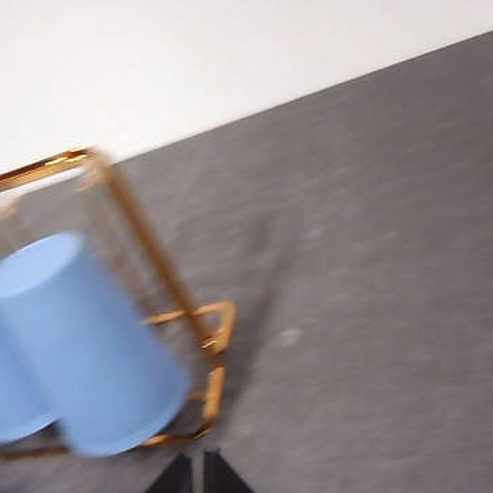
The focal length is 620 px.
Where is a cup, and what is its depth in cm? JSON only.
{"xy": [115, 385], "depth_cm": 33.0}
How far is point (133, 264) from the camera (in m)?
0.58
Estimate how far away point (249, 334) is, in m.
0.44
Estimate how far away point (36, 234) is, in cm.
73.4
